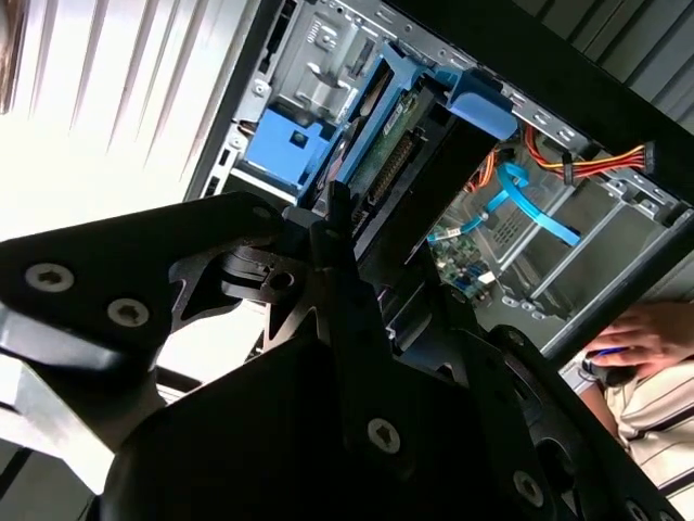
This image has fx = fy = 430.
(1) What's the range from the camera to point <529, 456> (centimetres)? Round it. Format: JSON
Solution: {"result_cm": 8}
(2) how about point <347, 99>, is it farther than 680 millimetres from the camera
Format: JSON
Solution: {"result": false}
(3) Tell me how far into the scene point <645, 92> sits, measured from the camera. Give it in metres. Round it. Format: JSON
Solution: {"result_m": 0.43}
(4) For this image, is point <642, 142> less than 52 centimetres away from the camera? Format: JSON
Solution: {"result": true}
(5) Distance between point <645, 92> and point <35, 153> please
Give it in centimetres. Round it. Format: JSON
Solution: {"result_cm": 65}
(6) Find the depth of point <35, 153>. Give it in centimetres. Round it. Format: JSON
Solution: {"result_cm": 46}
